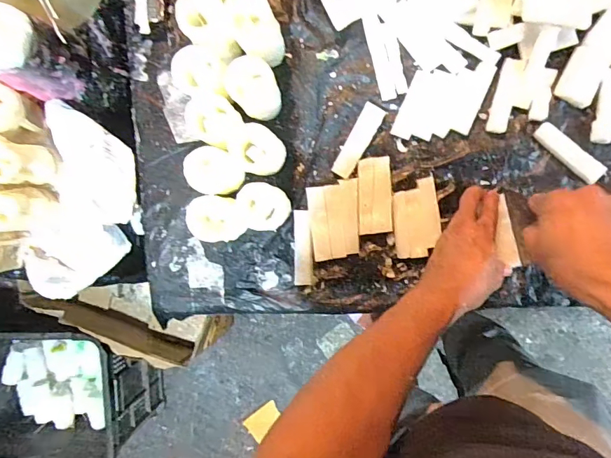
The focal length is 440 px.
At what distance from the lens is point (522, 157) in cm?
55.9

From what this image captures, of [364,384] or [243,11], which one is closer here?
[364,384]

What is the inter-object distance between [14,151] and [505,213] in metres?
0.615

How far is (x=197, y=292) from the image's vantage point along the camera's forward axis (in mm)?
624

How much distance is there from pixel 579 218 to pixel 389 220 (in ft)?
0.749

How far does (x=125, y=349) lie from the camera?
1117mm

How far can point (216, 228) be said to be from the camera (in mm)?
499

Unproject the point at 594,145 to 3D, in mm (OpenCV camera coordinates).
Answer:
(358, -104, 544)

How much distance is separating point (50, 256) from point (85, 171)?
5.19 inches

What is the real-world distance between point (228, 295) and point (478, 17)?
1.573 feet

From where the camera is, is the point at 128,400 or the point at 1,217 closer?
the point at 1,217

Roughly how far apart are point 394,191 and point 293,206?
134 millimetres

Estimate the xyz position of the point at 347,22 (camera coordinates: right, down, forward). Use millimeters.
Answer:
(53, -260, 559)

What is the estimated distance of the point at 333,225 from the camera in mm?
585

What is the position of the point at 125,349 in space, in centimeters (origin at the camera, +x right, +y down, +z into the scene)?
(-44.9, 29.9, 111.5)

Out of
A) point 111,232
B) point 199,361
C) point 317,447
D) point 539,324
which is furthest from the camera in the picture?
point 199,361

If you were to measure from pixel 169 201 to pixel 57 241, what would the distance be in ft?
0.551

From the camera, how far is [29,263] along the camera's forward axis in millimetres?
643

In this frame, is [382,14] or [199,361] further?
[199,361]

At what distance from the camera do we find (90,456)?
1.486 meters

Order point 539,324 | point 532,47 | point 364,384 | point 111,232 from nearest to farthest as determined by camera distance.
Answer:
point 364,384 < point 532,47 < point 111,232 < point 539,324

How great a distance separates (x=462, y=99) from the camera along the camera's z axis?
22.05 inches

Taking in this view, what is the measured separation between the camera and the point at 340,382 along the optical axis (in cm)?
38.3
